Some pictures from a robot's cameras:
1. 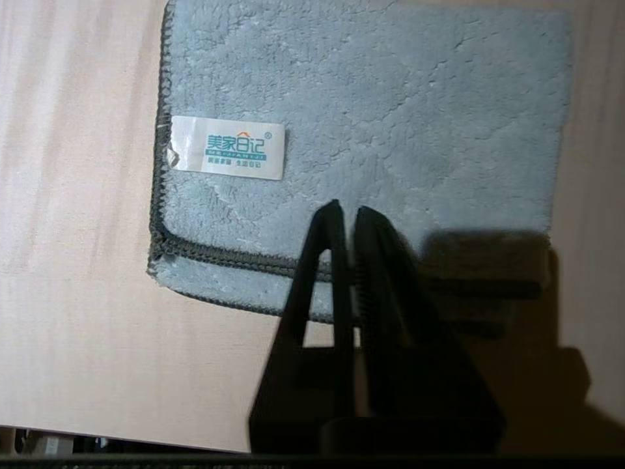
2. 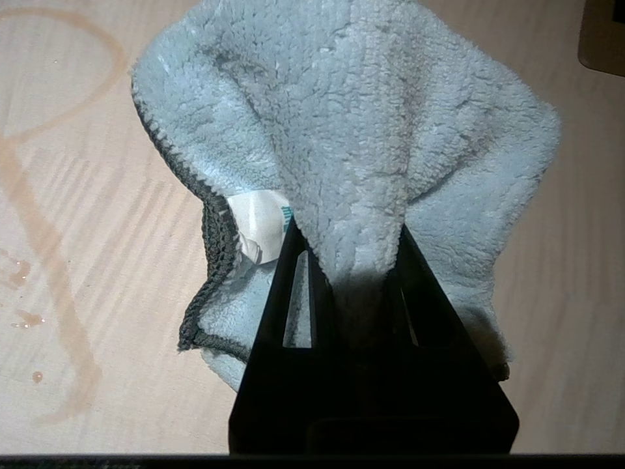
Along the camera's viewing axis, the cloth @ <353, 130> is 0.10 meters out.
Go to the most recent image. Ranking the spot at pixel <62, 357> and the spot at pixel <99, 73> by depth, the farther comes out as the spot at pixel <99, 73>.
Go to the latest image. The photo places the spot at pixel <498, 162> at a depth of 0.14 meters.
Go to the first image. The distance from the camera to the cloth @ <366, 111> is 0.16 meters.
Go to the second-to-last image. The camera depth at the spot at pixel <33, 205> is 0.20 meters.
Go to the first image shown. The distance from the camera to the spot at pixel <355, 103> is 0.16 meters.
